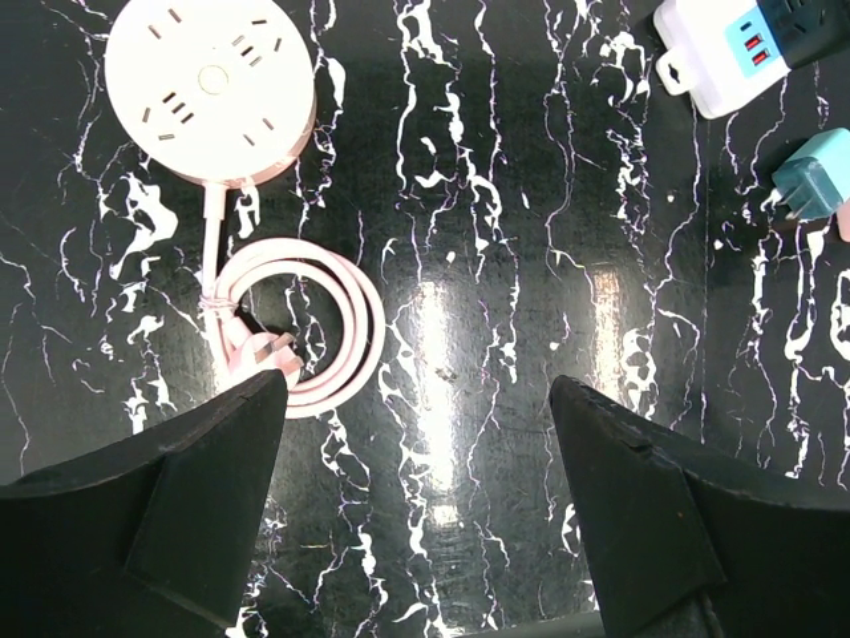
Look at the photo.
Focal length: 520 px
(1) What's the straight-line gap from fingertip to the white charger at (210, 89)? Answer in a sentence.
Solution: The straight-line distance between the gripper tips and the white charger at (210, 89) is 20.6 centimetres.
(2) What's the straight-line gap from fingertip to the teal plug? Answer in a sentence.
Solution: The straight-line distance between the gripper tips and the teal plug is 33.2 centimetres.
